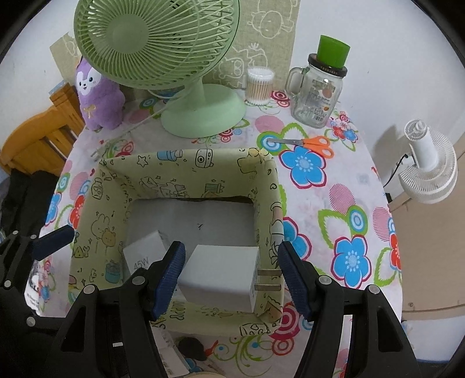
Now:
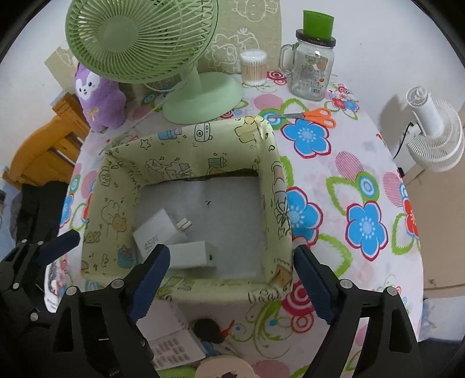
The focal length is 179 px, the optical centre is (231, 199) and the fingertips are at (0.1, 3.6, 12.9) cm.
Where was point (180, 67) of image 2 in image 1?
[187, 79]
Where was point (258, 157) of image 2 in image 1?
[256, 188]
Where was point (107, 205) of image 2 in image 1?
[97, 219]
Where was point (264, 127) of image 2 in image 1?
[267, 162]
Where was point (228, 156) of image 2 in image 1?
[226, 183]
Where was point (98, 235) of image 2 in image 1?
[87, 250]
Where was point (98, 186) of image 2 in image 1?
[90, 198]
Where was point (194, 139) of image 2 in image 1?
[194, 164]
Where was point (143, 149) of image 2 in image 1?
[139, 166]
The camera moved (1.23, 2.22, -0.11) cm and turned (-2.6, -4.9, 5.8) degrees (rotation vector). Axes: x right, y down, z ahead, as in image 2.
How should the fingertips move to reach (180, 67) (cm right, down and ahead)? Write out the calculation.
Same point in image 1: (187, 79)
Lens distortion: too large to triangulate
Depth by eye ≈ 19.4 cm
Right of the camera ≈ -7.1 cm
Down from the camera ≈ -18.5 cm
Offset = (right, down, depth) - fingertips = (-7.1, -18.5, 19.4) - (0.1, 3.6, 12.9) = (-7.2, -22.1, 6.5) cm
If I closed now, would that point be between the fingertips? no
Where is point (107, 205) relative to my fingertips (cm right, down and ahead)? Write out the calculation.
Same point in image 1: (97, 219)
Lens distortion: too large to triangulate
Depth by eye ≈ 17.3 cm
Right of the camera ≈ -14.5 cm
Down from the camera ≈ 0.7 cm
Offset = (right, down, depth) - fingertips = (-14.5, 0.7, 17.3) - (0.1, 3.6, 12.9) = (-14.6, -2.9, 4.4) cm
If I closed now, would that point be between the fingertips? no
